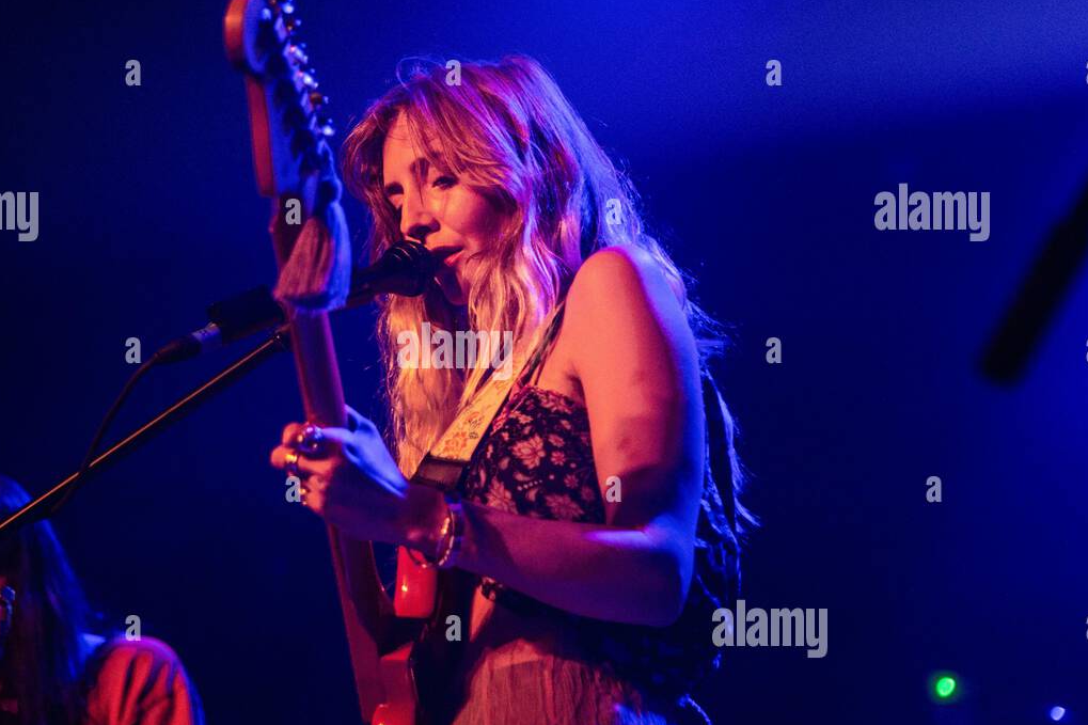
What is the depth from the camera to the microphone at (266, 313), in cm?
150.0
